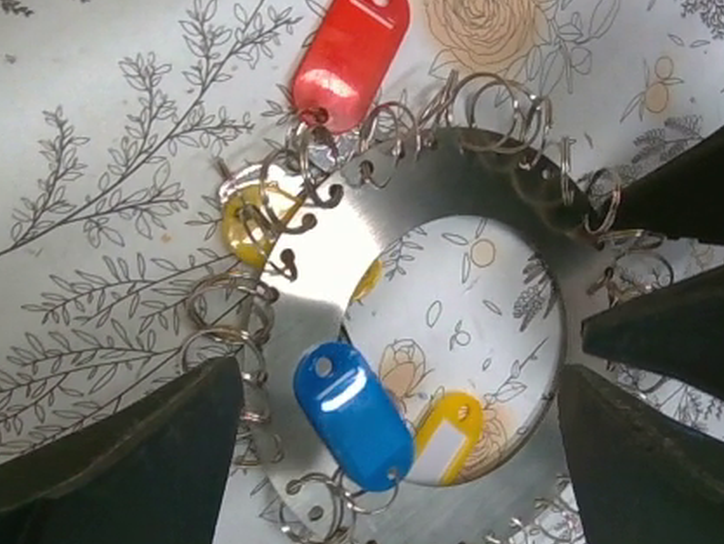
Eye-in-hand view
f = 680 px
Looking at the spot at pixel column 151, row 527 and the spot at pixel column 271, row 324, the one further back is the spot at pixel column 271, row 324.
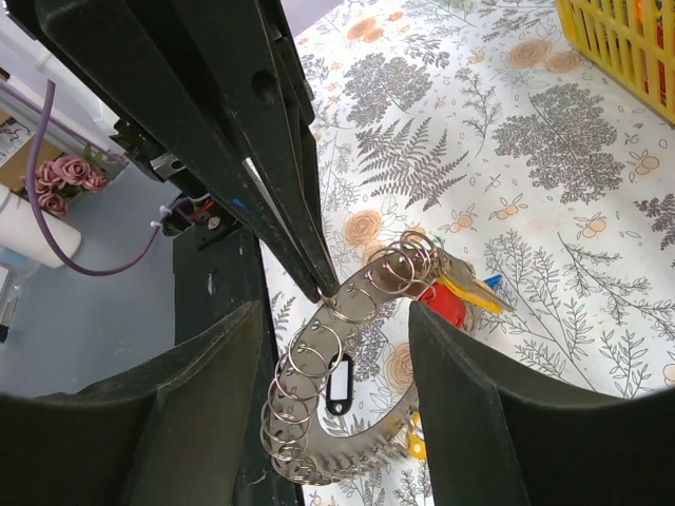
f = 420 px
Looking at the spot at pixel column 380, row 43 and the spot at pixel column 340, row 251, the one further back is the spot at pixel column 380, row 43.
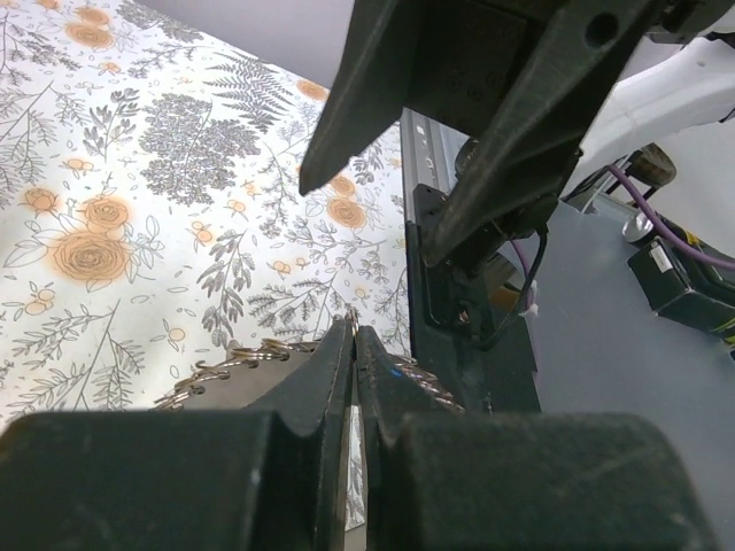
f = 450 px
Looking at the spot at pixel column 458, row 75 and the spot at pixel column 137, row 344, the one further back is the spot at pixel column 137, row 344.
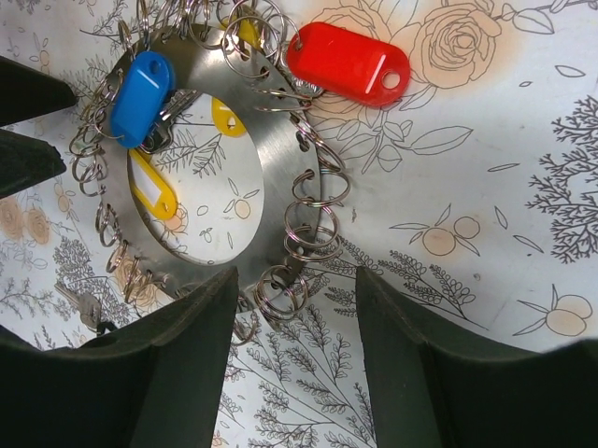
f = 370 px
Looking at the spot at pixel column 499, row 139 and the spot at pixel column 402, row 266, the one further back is the spot at pixel column 402, row 266.
